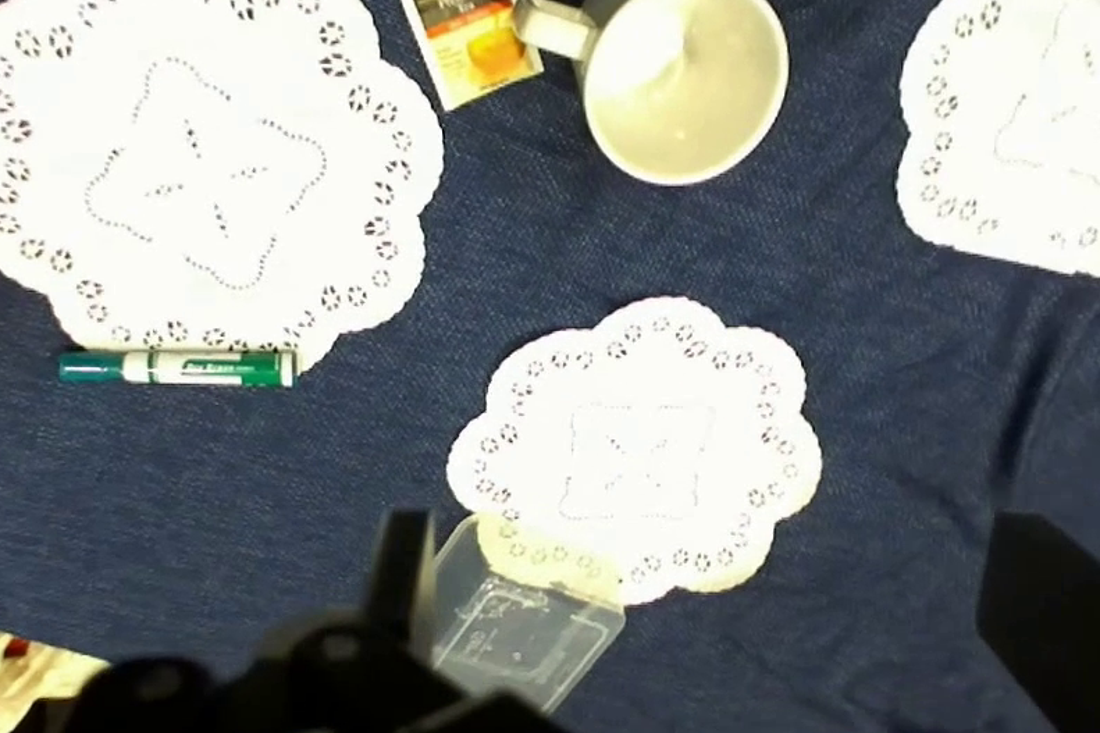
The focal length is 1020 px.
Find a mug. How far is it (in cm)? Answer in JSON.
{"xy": [675, 43], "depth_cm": 52.0}
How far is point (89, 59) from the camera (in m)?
0.50
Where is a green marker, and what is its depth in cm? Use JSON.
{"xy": [88, 367], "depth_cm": 58.0}
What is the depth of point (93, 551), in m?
0.66
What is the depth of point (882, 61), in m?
0.58
